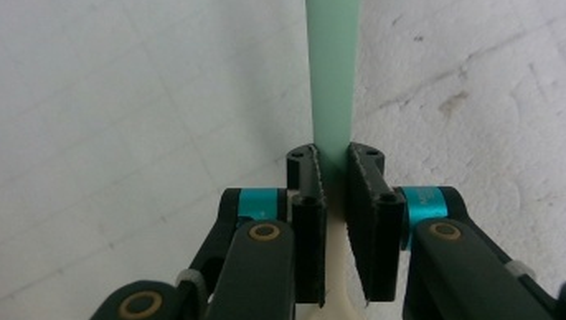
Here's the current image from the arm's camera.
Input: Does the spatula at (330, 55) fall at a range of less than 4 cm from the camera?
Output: nope
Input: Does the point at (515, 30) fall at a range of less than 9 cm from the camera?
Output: nope
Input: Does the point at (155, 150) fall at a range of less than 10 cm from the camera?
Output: nope
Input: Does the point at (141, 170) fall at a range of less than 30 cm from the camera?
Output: yep
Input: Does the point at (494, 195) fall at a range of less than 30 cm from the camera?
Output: yep
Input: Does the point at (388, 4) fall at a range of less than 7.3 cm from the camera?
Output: nope
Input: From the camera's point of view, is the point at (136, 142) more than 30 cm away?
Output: nope
